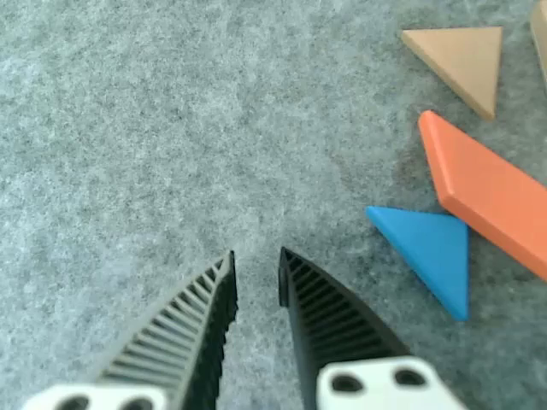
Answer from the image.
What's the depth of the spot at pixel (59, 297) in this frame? 13.9 cm
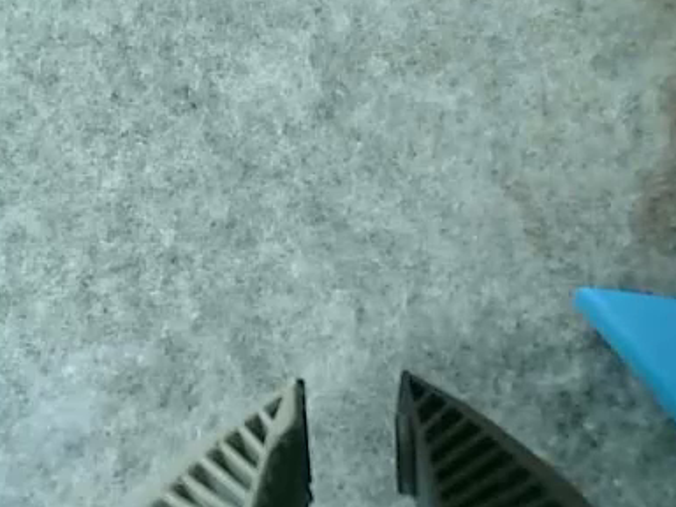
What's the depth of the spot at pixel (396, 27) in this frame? 14.2 cm
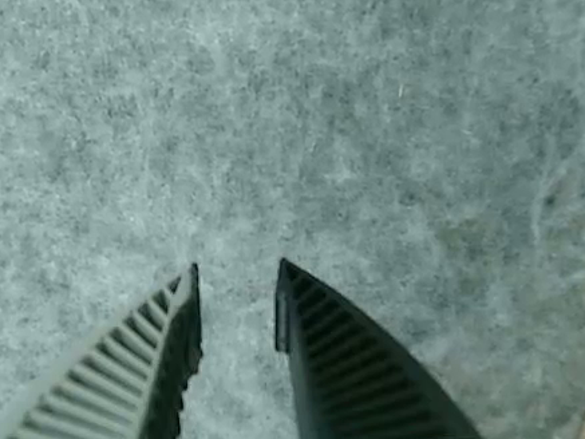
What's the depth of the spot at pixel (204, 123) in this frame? 13.7 cm
